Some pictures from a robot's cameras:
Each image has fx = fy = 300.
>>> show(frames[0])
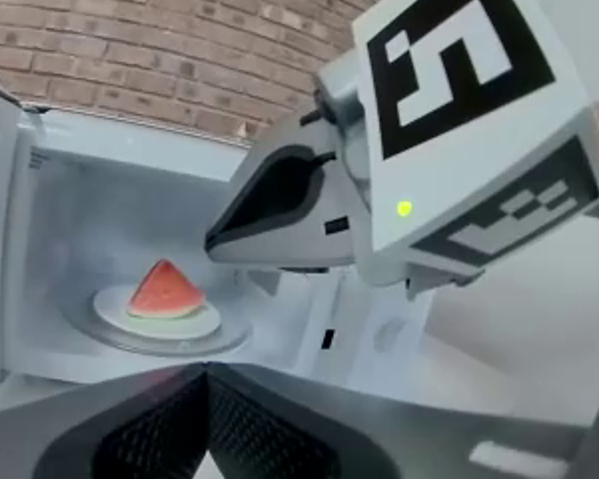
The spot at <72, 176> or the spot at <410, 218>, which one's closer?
the spot at <410, 218>
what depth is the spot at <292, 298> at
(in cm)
34.2 centimetres
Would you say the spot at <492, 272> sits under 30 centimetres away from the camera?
no
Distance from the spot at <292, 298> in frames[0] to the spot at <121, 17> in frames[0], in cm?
75.2 centimetres
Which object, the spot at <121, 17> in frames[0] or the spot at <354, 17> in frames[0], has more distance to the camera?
the spot at <354, 17> in frames[0]
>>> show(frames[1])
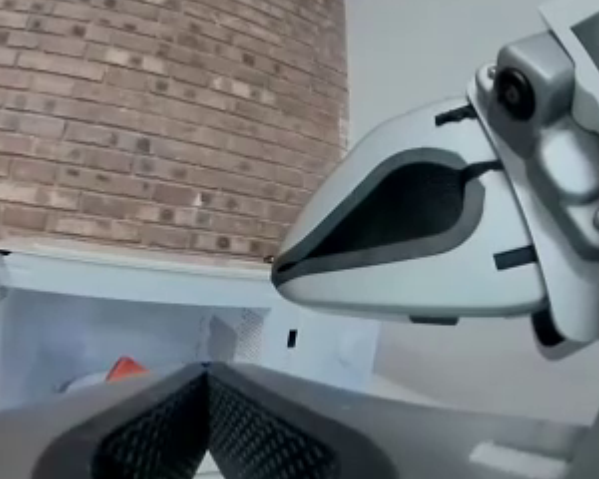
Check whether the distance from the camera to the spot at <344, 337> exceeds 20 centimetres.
yes
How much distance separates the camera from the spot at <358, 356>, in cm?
36.7 centimetres
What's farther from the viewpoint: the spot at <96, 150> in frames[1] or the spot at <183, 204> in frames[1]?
the spot at <183, 204> in frames[1]
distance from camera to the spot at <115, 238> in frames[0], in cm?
43.6 centimetres
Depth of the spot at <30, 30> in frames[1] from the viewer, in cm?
46.9 centimetres
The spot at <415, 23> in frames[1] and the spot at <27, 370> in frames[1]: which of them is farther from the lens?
the spot at <415, 23> in frames[1]
